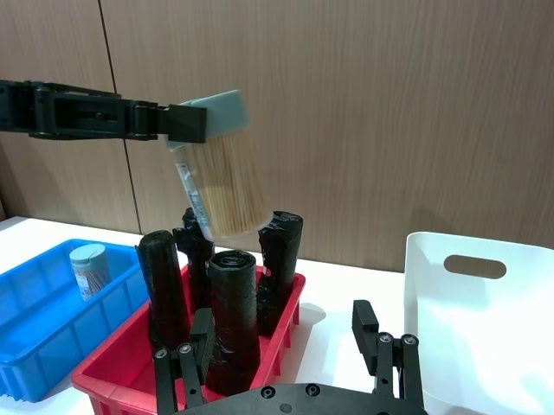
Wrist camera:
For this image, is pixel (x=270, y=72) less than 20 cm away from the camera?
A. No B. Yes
A.
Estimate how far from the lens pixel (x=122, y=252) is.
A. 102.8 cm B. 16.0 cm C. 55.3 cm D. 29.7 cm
C.
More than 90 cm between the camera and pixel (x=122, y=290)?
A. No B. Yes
A.
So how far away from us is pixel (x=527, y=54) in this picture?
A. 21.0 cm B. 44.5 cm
B.
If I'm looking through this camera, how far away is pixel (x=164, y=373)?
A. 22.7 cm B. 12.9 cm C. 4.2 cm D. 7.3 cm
B.
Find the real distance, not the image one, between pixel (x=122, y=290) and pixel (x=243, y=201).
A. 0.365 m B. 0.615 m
A.
